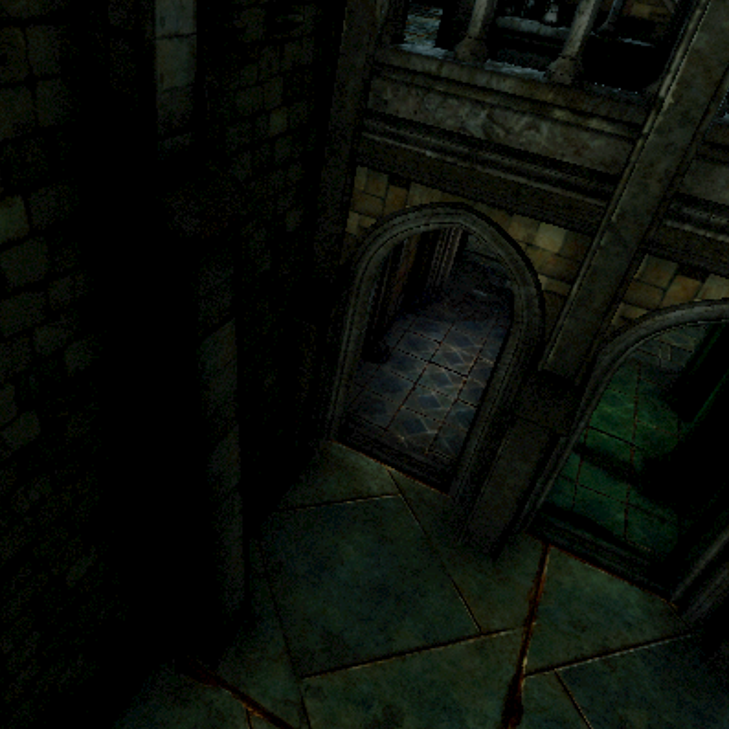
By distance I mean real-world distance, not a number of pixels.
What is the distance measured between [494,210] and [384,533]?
15.5 feet

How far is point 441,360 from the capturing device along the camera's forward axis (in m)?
12.4

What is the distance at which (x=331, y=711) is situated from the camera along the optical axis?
667 centimetres

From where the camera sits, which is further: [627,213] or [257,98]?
[627,213]

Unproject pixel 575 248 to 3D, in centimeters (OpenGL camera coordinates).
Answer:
(225, 128, -651)

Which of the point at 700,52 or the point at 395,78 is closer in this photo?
the point at 700,52

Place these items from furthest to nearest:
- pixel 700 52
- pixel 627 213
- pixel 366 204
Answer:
pixel 366 204
pixel 627 213
pixel 700 52

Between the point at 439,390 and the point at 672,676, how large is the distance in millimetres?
5580

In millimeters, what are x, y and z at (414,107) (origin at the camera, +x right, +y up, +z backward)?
(524, 2848, -6340)

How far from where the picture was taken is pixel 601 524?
32.2 ft

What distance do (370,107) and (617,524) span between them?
747cm

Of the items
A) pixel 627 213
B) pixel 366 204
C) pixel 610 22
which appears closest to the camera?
pixel 627 213

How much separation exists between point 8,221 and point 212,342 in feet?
5.56

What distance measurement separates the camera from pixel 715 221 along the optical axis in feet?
18.9

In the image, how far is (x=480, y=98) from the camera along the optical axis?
19.5 ft

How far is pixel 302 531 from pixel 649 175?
19.8 feet

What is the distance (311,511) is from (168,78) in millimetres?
6500

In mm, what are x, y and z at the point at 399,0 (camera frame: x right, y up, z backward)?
(354, 3875, -6020)

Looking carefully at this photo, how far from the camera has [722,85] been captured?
5.04m

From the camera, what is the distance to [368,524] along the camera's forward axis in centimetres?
867

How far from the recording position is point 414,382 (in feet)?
38.6

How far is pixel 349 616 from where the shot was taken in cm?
755

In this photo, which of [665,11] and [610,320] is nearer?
[610,320]
